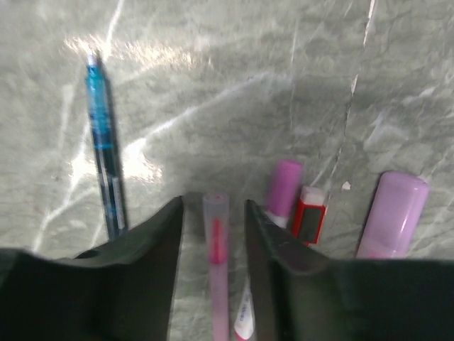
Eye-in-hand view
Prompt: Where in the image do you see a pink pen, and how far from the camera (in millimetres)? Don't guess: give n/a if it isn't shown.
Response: [215, 249], 161mm

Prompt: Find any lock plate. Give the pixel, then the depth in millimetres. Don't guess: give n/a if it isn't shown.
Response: n/a

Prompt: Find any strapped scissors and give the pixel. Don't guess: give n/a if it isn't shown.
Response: n/a

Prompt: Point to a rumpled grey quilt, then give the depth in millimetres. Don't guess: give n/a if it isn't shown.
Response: n/a

